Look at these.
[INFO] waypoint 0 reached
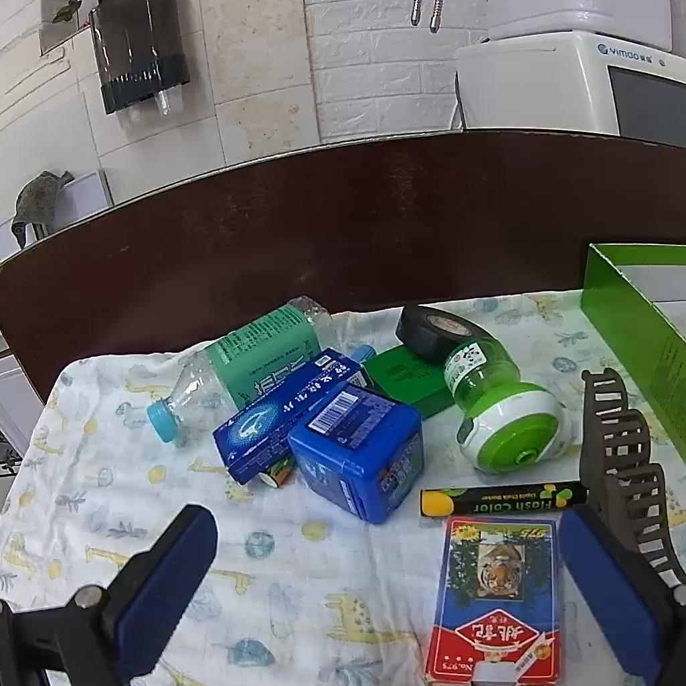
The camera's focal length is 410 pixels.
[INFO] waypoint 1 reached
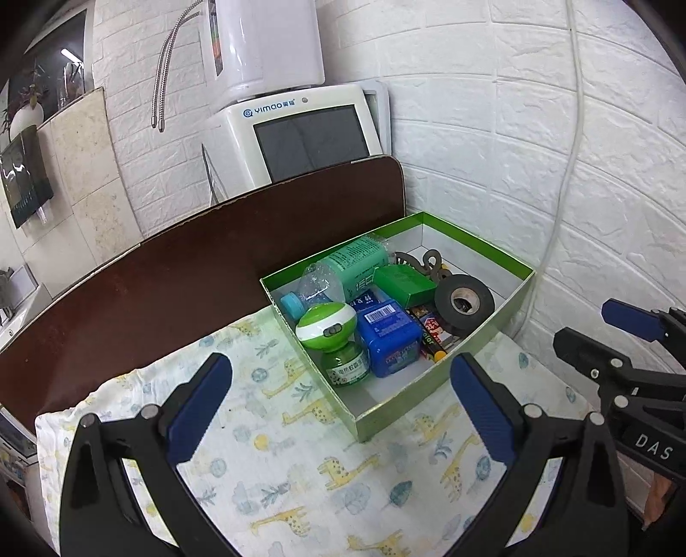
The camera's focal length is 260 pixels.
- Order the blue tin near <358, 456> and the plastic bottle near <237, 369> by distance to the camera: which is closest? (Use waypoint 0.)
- The blue tin.
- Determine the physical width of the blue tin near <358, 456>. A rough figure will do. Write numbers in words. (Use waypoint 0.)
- Seven centimetres.
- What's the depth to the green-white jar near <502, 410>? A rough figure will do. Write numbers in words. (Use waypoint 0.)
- Twenty centimetres.
